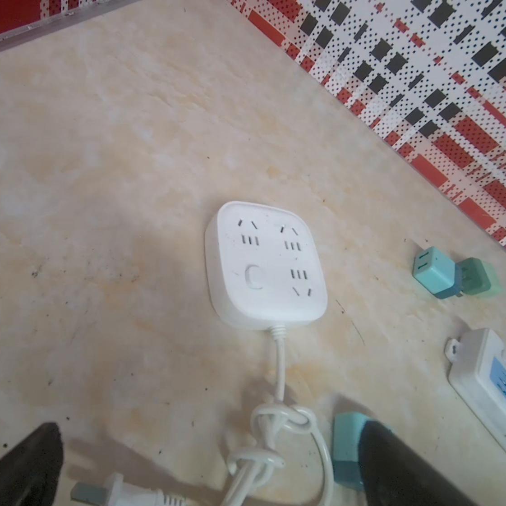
Q1. If the camera pans right, will the white power strip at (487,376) drift toward the middle of the frame?
A1. yes

Q2. Which of the white power strip or the teal plug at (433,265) survives longer if the picture is cropped downward from its top?
A2. the white power strip

